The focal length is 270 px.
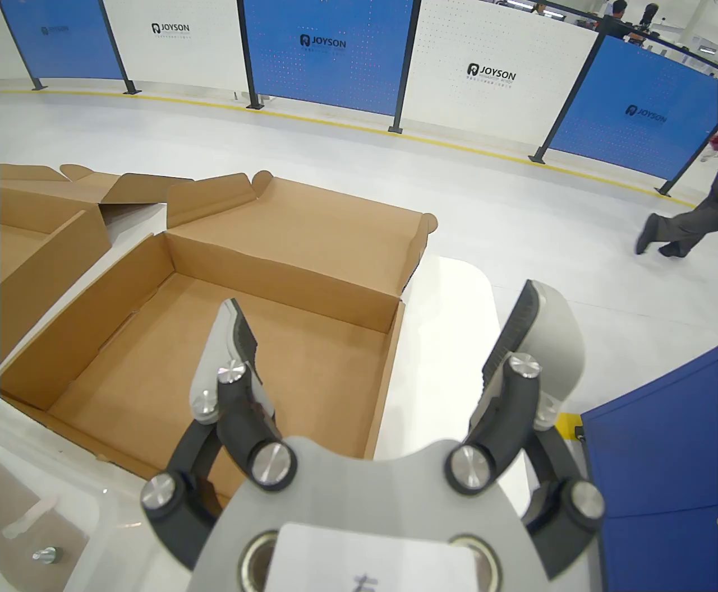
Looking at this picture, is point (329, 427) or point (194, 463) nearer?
point (194, 463)

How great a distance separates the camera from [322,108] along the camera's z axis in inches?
115.06

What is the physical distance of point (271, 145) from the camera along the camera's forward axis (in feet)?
7.598

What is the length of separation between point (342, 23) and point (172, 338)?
10.129 ft

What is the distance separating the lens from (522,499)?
233 mm

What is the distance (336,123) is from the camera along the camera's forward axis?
281.7 cm

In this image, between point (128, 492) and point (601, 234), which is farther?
point (601, 234)

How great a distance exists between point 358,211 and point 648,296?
85.66 inches

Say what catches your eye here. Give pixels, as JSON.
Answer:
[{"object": "tiny bolt", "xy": [46, 554]}]

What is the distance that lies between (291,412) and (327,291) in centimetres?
13.4

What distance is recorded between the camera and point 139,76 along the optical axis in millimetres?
2831

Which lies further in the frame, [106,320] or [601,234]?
[601,234]

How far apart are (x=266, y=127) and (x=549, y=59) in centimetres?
260.0

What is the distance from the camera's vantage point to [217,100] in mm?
2927

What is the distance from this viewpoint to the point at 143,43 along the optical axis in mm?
2569

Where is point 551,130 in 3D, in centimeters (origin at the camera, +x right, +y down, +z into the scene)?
(182.0, -150.0, 261.6)

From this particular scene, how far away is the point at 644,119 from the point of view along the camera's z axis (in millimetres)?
2352

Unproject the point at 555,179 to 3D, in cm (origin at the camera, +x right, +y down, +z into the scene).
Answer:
(180.1, -98.6, 256.3)
